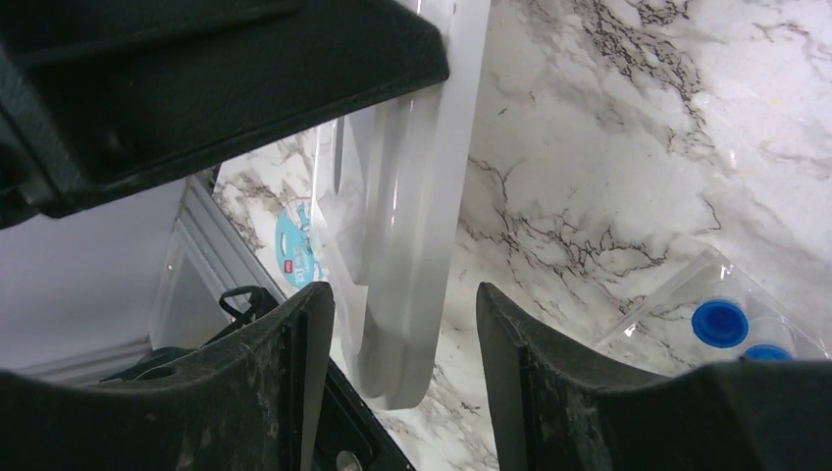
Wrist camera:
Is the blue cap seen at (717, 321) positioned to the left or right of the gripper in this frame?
right
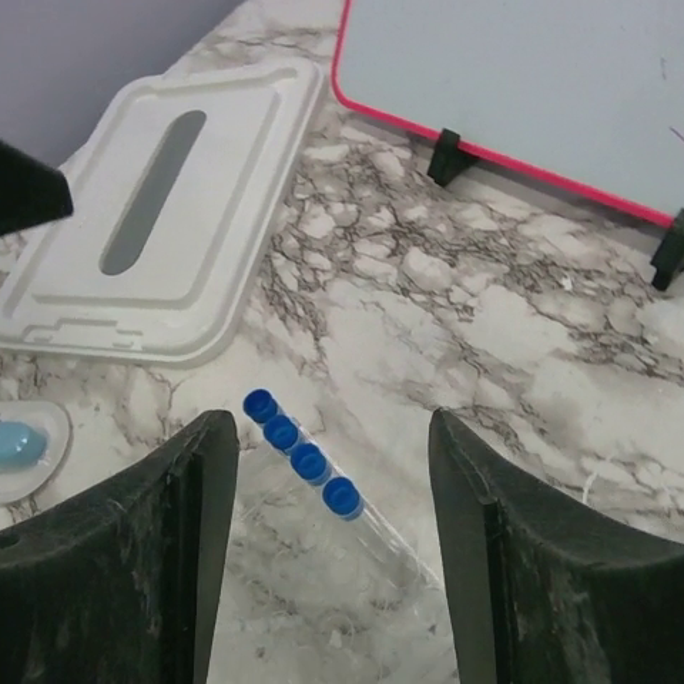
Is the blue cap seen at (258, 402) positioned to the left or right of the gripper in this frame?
left
